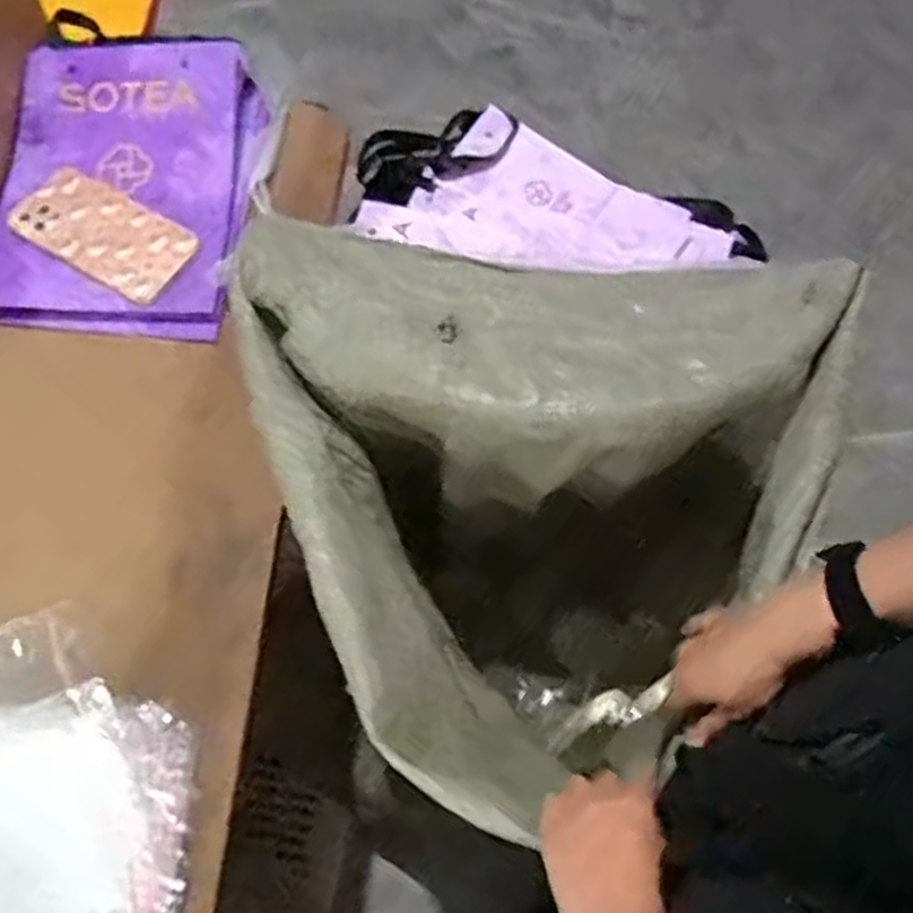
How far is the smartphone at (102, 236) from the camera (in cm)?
77.1
